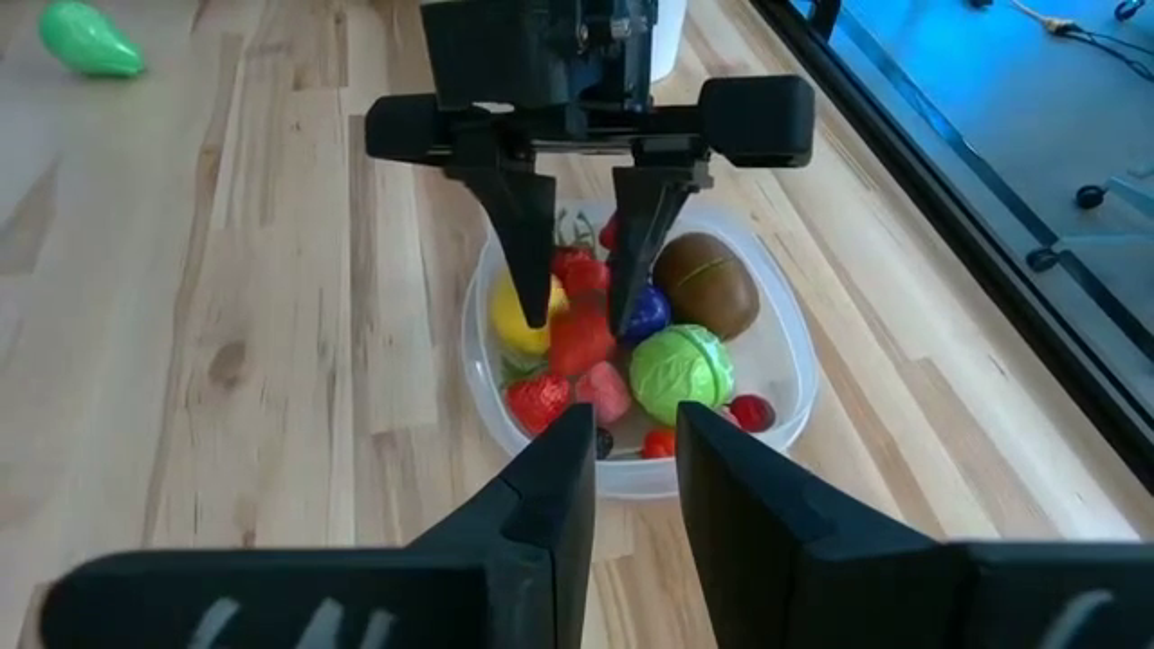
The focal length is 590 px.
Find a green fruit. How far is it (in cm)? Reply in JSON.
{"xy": [678, 366], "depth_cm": 28.7}
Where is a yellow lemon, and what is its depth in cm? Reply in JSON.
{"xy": [523, 339], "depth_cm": 30.3}
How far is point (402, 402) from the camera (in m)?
0.313
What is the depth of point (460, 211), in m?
0.402
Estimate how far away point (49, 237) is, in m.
0.361
